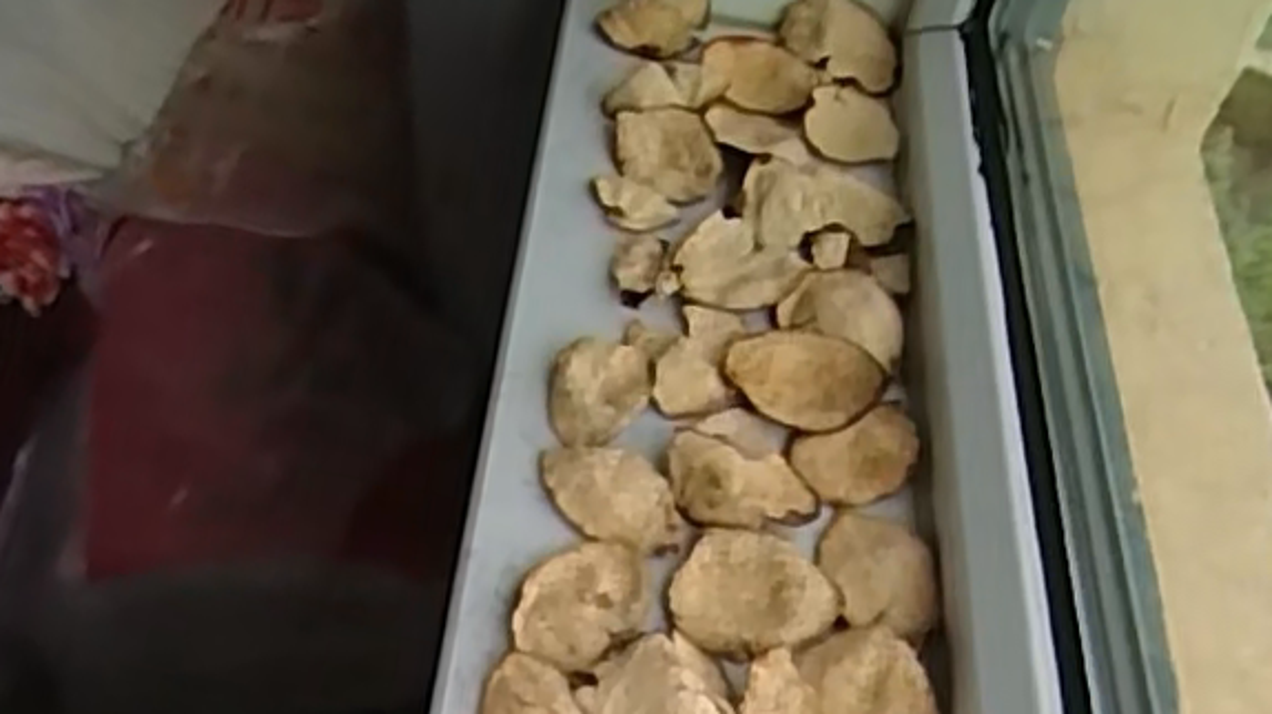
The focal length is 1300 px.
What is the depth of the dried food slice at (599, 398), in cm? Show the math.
Endpoints: (596, 336), (596, 446)
True size ≈ 3.9 cm
Size in pixels = 446 - 336 = 110 px
Depth = focal length * true size / size in pixels = 1300 * 3.9 / 110 = 46.1 cm
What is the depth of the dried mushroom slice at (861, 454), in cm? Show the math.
Endpoints: (798, 474), (916, 427)
True size ≈ 4.5 cm
Size in pixels = sqrt((916 - 798)^2 + (474 - 427)^2) = 127 px
Depth = focal length * true size / size in pixels = 1300 * 4.5 / 127 = 46.1 cm
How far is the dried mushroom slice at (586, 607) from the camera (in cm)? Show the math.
Endpoints: (513, 611), (645, 611)
True size ≈ 4.2 cm
Size in pixels = 645 - 513 = 132 px
Depth = focal length * true size / size in pixels = 1300 * 4.2 / 132 = 41.4 cm
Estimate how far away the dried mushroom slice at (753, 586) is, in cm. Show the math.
Endpoints: (669, 594), (838, 594)
True size ≈ 5.5 cm
Size in pixels = 838 - 669 = 169 px
Depth = focal length * true size / size in pixels = 1300 * 5.5 / 169 = 42.3 cm
